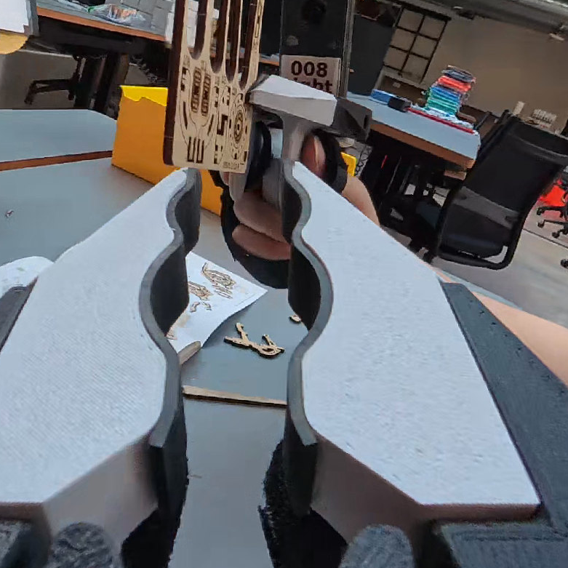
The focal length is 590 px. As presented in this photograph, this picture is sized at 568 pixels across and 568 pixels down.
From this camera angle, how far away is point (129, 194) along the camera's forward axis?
66.7 cm

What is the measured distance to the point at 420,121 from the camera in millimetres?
2638

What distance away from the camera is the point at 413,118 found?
2.64 meters

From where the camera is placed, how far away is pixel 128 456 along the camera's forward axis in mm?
70

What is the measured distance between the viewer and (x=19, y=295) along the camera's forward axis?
9.1 centimetres

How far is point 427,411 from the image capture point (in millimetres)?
77

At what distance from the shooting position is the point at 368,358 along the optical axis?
84 mm

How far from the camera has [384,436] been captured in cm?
7.4

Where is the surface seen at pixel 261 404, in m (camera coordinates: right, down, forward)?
(-0.018, 0.077, 0.406)

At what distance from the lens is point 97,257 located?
0.327 ft
